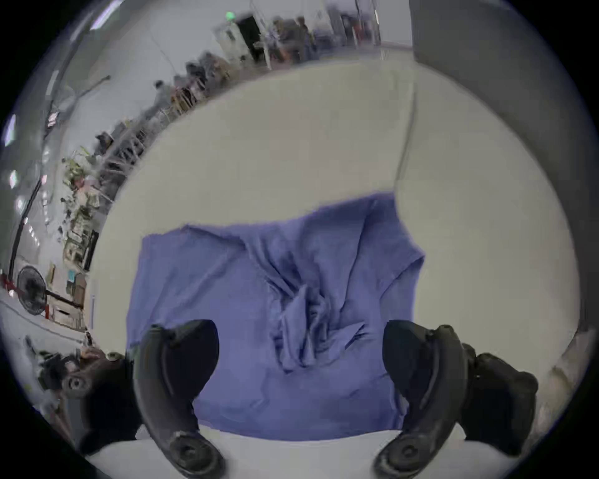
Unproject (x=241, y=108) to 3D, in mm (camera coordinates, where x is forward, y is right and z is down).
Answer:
(566, -234, -532)

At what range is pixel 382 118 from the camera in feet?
1.075

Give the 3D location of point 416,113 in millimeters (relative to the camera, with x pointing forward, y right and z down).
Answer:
(314, 302, -324)

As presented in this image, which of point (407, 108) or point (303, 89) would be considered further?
point (303, 89)

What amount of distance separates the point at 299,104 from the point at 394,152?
35.7cm

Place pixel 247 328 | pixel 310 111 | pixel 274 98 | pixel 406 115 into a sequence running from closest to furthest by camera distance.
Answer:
1. pixel 247 328
2. pixel 406 115
3. pixel 310 111
4. pixel 274 98

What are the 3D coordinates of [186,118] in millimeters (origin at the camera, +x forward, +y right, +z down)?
(876, -785, -844)

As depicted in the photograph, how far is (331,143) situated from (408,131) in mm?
179

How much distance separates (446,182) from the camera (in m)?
0.223

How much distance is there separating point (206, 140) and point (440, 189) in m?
0.687

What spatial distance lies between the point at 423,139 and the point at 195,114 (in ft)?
4.041

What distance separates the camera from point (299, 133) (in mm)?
365

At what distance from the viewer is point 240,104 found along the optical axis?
1.975 feet

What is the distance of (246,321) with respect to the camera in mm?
217

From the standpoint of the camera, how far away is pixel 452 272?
17.4 cm

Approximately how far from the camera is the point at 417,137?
0.278 m

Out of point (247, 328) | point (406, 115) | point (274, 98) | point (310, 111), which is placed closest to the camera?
point (247, 328)

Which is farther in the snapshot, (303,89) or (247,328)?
(303,89)

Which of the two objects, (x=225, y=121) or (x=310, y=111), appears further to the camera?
(x=225, y=121)

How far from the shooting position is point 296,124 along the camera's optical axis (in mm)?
390

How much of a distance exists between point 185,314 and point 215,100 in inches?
48.88

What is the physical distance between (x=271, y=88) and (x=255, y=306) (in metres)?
0.872

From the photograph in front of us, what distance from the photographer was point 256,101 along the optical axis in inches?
22.16
